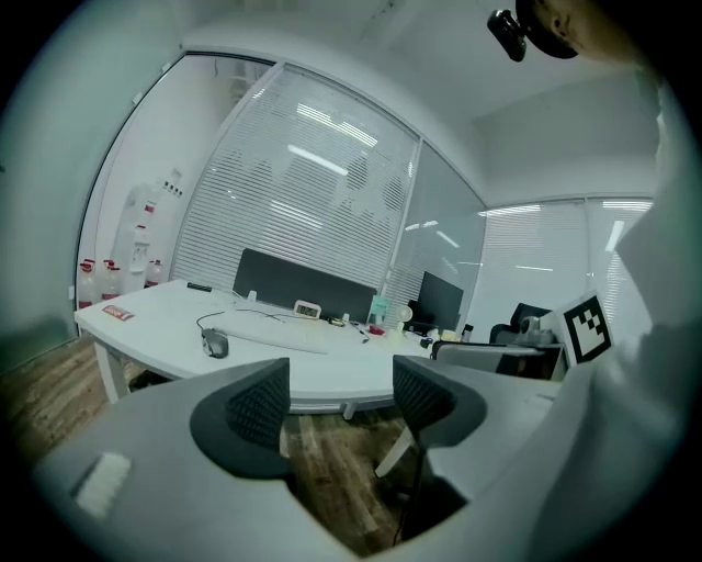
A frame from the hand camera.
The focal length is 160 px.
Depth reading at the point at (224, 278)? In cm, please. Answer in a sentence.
The camera depth at the point at (224, 278) is 73.4 cm.

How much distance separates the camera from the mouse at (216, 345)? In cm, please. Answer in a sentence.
In this image, the depth of the mouse at (216, 345) is roughly 30.3 cm.

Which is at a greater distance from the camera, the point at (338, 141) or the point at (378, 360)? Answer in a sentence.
Between the point at (338, 141) and the point at (378, 360), the more distant from the lens is the point at (338, 141).

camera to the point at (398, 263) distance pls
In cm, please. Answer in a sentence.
From where the picture was taken, the point at (398, 263) is about 115.3 cm away.

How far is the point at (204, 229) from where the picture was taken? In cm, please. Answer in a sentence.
The distance from the camera to the point at (204, 229) is 66.5 cm.

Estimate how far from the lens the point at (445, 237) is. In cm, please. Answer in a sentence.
The image puts the point at (445, 237) at a depth of 135.3 cm.

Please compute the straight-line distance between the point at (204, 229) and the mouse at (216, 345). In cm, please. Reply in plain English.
Straight-line distance, the point at (204, 229) to the mouse at (216, 345): 69.2 cm.

